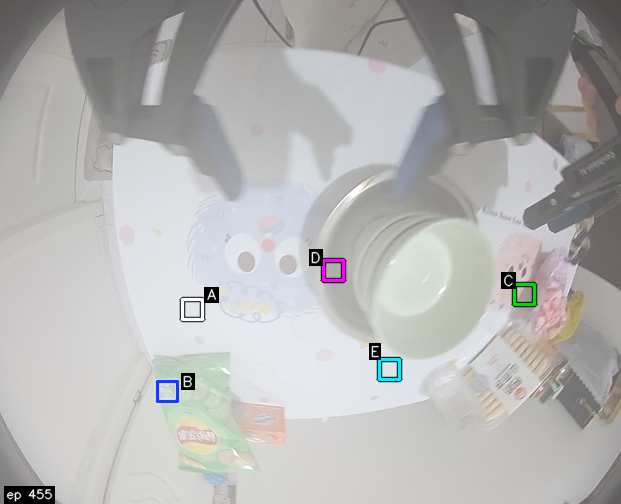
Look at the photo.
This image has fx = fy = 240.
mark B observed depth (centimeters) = 22.2
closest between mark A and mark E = mark A
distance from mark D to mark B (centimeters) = 25.9
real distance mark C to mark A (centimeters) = 55.1
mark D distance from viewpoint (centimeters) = 22.0
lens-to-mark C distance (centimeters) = 33.2
